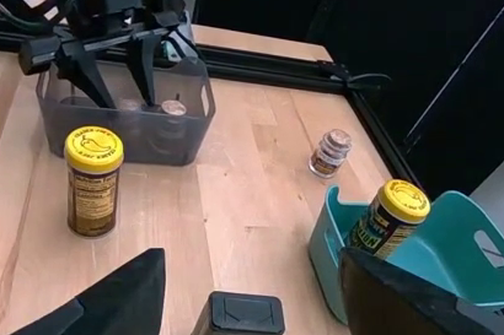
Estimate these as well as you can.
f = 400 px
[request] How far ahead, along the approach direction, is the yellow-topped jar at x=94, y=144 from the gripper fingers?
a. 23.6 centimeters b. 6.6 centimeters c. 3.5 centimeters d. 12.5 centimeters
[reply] a
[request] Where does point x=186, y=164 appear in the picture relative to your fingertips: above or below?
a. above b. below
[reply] a
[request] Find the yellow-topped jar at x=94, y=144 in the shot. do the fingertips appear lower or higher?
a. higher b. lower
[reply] b
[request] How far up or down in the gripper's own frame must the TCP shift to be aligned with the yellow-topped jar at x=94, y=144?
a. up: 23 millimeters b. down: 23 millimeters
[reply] b
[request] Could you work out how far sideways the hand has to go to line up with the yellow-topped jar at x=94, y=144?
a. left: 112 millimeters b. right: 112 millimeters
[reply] a
